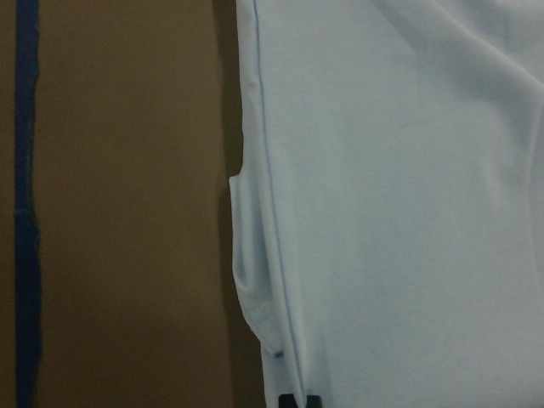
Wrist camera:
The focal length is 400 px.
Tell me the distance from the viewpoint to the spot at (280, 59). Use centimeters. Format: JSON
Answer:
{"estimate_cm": 19.8}
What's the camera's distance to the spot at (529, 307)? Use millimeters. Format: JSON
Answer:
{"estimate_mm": 202}
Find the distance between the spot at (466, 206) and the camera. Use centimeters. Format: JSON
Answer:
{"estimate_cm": 20.5}
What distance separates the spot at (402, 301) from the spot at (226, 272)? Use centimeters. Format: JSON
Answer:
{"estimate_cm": 8.6}
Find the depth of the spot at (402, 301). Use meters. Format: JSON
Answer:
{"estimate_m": 0.192}
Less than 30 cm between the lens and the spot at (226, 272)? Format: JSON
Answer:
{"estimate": true}
